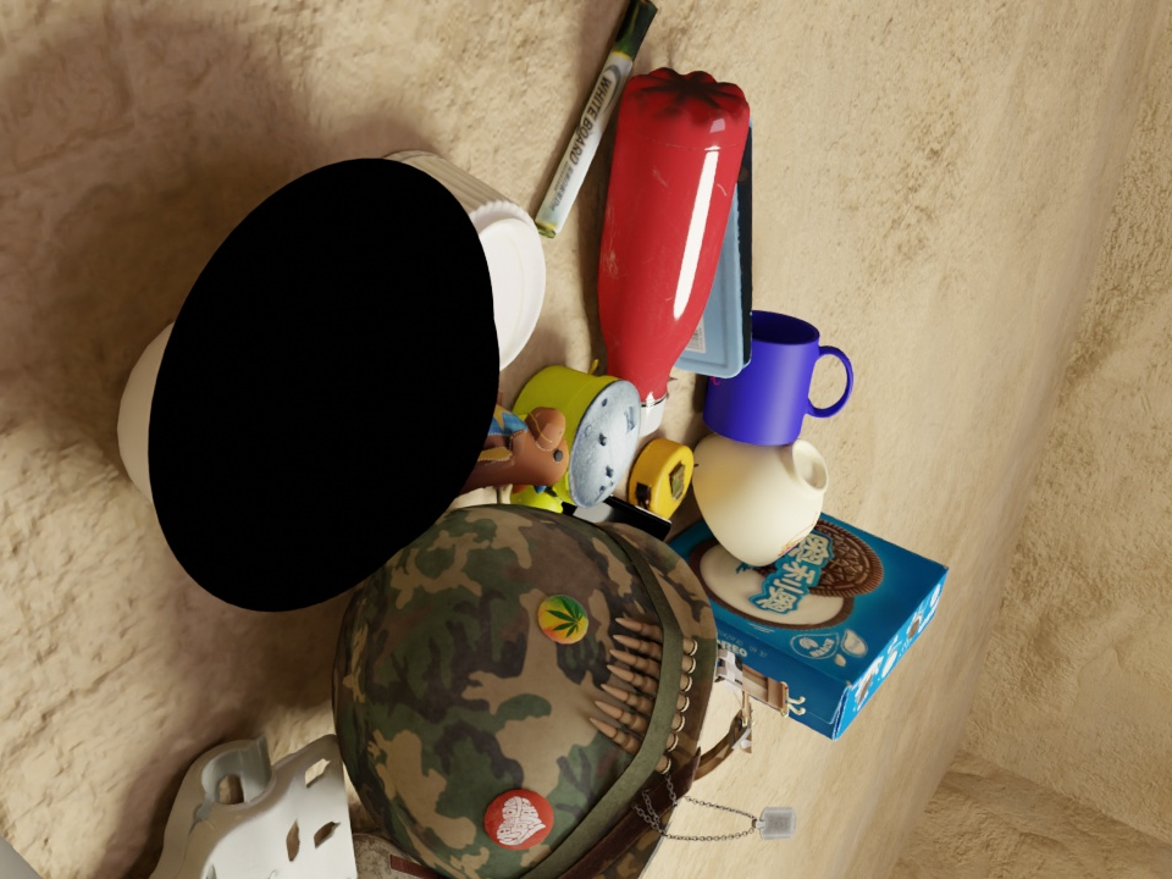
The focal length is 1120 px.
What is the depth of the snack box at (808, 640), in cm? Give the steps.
Edge pixels: (669, 543), (902, 658)
Actual size across the line of sight ≈ 21.8 cm
Apparent size = sqrt((902 - 669)^2 + (658 - 543)^2) = 260 px
Distance = focal length * actual size / apparent size = 1120 * 21.8 / 260 = 93.9 cm
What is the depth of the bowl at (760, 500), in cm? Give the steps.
Edge pixels: (692, 487), (827, 487)
Actual size across the line of sight ≈ 10.9 cm
Apparent size = 827 - 692 = 135 px
Distance = focal length * actual size / apparent size = 1120 * 10.9 / 135 = 90.4 cm
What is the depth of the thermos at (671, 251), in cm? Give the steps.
Edge pixels: (694, 72), (643, 435)
Actual size across the line of sight ≈ 22.7 cm
Apparent size = sqrt((694 - 643)^2 + (435 - 72)^2) = 367 px
Distance = focal length * actual size / apparent size = 1120 * 22.7 / 367 = 69.3 cm
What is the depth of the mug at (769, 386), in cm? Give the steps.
Edge pixels: (812, 324), (736, 442)
Actual size across the line of sight ≈ 11.0 cm
Apparent size = sqrt((812 - 736)^2 + (442 - 324)^2) = 140 px
Distance = focal length * actual size / apparent size = 1120 * 11.0 / 140 = 88.0 cm
